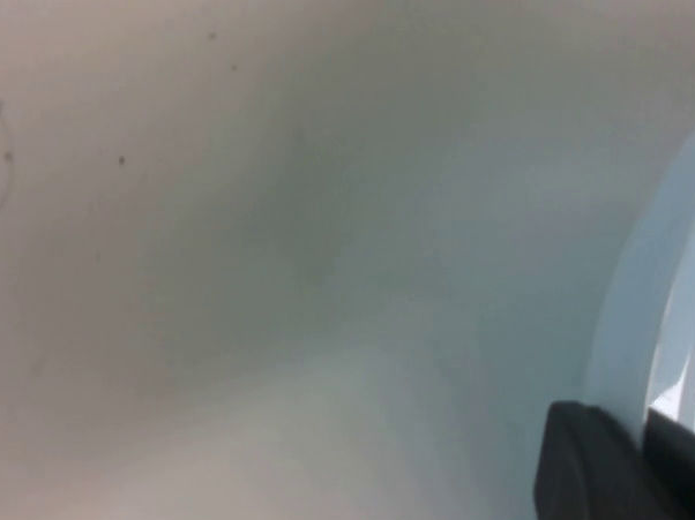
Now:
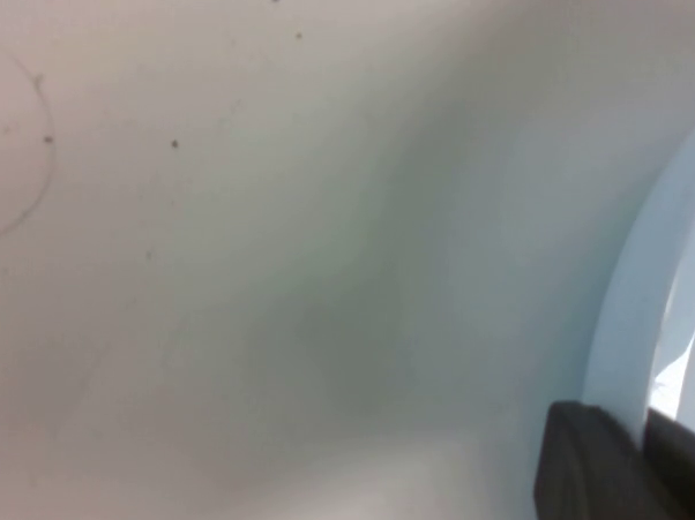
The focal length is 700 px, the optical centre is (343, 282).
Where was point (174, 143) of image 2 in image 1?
[121, 159]
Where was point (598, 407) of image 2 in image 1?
on the gripper
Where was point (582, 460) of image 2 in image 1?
on the gripper
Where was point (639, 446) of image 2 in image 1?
on the gripper
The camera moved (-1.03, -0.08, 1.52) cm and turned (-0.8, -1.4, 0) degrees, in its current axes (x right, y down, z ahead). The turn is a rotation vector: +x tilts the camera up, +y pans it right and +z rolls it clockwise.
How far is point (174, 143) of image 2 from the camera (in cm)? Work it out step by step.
In image 1: (121, 159)
Lens distortion: small
Without the rotation = (121, 159) rotated by (0.8, 1.4, 0) degrees = (139, 150)
Disparity in x = 139 - 174 = -35 px
Pixels from centre = 139 - 343 = -204 px
Depth = (focal length × move right - pixels from centre × move ahead) / disparity = (700 × (-1.03) - (-204) × 1.52) / (-35) = (-721 - (-310.08)) / (-35) = -410.92 / (-35) = 11.7 cm
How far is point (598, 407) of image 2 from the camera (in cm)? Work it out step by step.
In image 1: it moves with the camera, so can't triangulate
Estimated depth ≈ 11.3 cm
